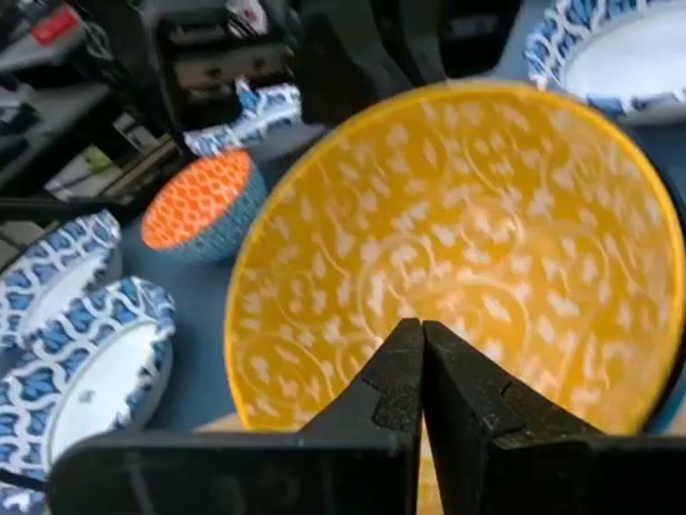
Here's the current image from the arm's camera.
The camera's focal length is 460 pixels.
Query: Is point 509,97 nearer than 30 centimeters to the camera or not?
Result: yes
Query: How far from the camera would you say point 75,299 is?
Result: 43.4 centimeters
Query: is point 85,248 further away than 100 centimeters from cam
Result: no
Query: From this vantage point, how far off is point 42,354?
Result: 42.1 centimeters
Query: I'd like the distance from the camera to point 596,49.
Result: 35.3 centimeters
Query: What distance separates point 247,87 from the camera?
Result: 21.6 centimeters
